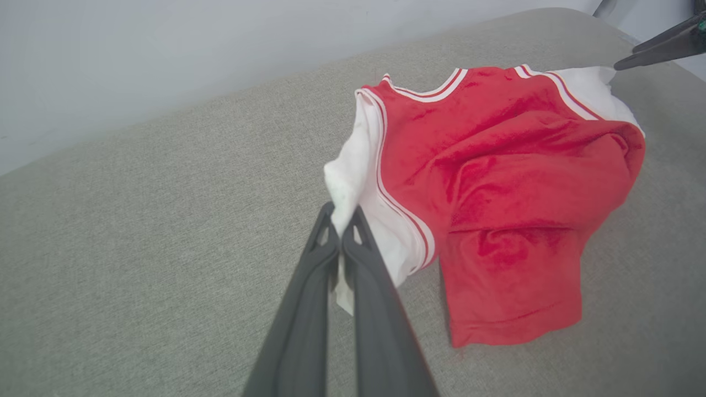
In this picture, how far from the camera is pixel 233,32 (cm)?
44.4

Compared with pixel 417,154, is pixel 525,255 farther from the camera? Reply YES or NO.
NO

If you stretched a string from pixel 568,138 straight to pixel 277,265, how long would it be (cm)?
29.9

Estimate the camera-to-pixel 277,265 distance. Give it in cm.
21.8

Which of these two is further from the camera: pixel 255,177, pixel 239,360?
pixel 255,177

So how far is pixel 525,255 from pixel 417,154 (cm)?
12.6

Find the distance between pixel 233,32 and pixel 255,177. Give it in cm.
32.6

